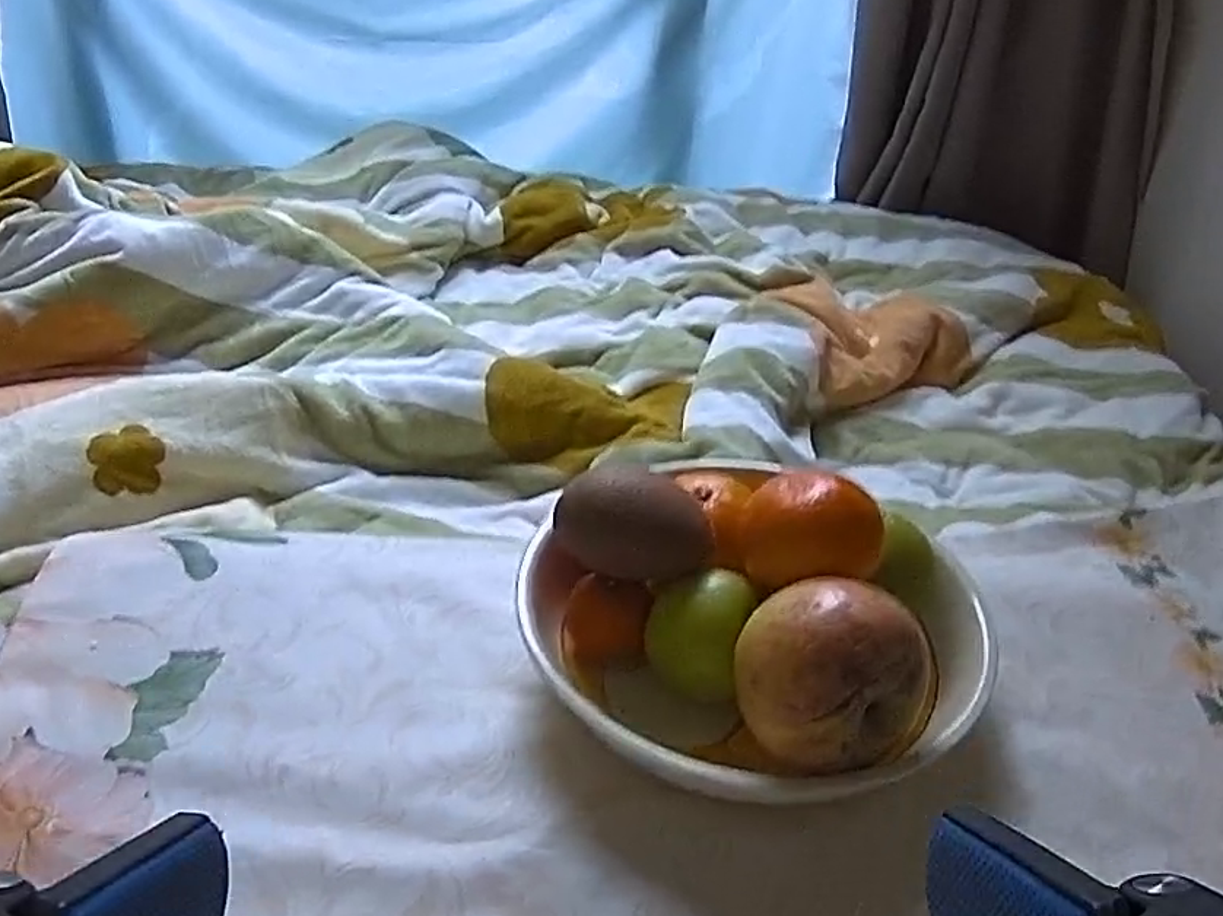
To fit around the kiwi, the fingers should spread 0.06 m.
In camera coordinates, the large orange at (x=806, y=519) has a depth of 0.40 m.
